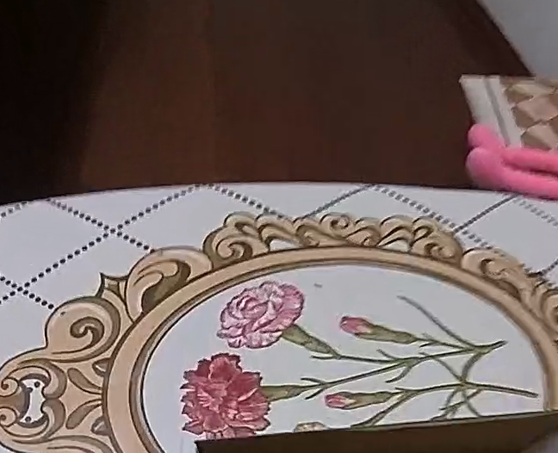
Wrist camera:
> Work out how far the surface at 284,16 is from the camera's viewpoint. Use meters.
It's about 1.308 m away.
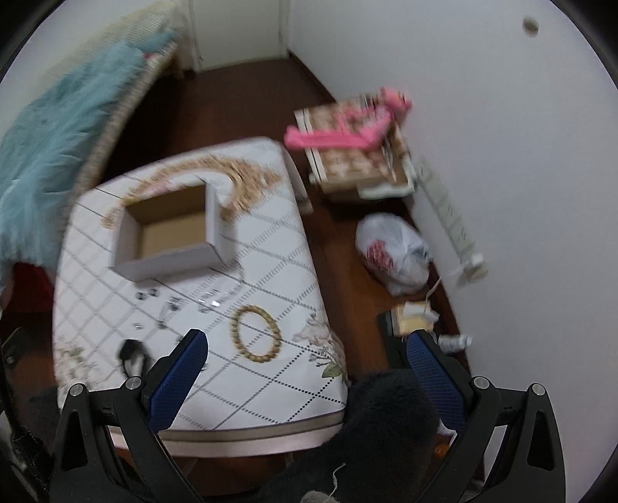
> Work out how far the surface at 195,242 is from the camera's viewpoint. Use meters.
It's about 0.368 m away.
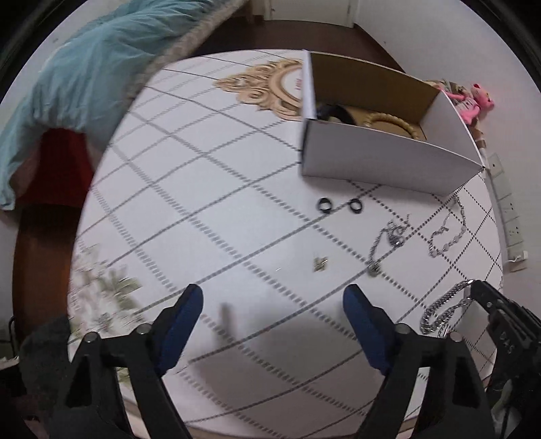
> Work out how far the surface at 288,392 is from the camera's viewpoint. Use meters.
It's about 0.129 m away.
